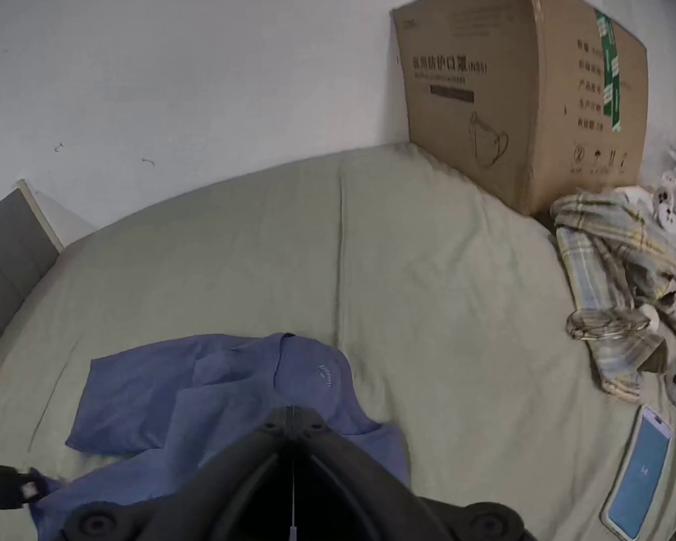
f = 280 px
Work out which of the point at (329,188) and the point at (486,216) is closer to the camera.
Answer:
the point at (486,216)
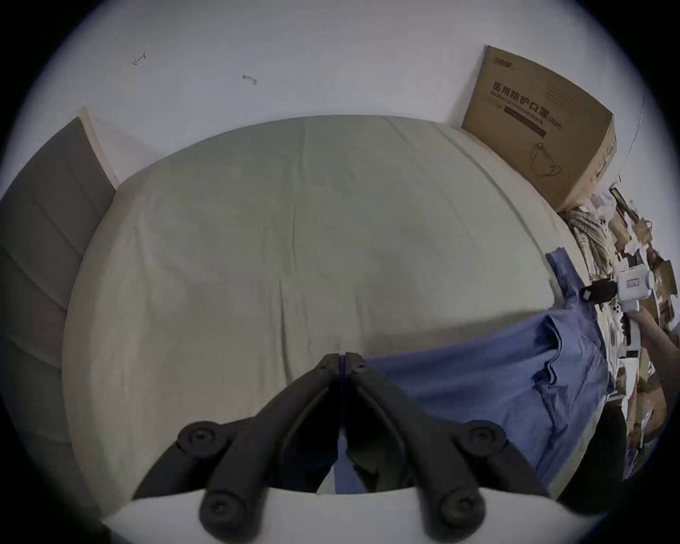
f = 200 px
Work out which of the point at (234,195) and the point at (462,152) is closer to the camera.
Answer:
the point at (234,195)
